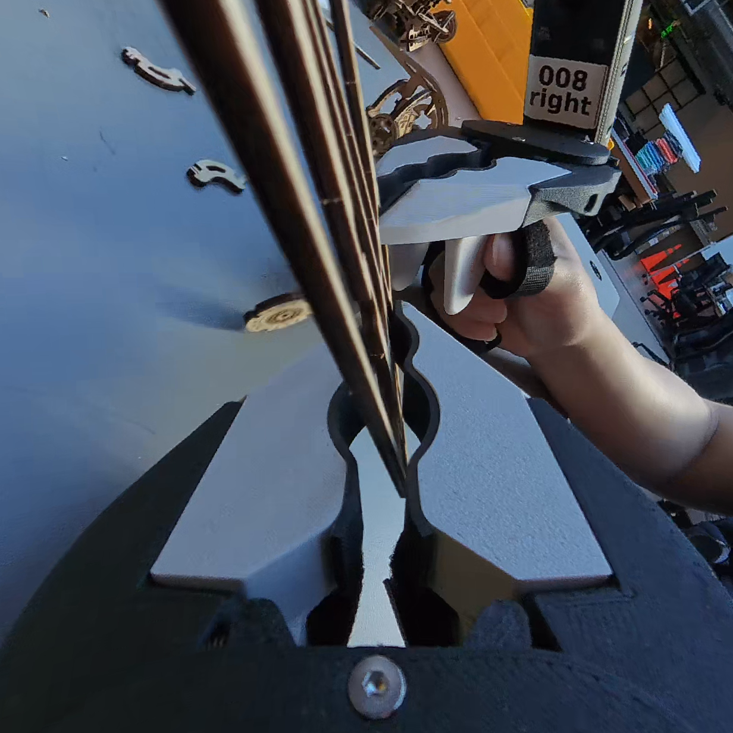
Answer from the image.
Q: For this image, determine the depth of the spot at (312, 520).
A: Somewhere near 2.9 inches.
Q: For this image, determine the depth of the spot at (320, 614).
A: Somewhere near 5.6 inches.
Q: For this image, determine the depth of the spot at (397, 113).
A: Somewhere near 11.0 inches.
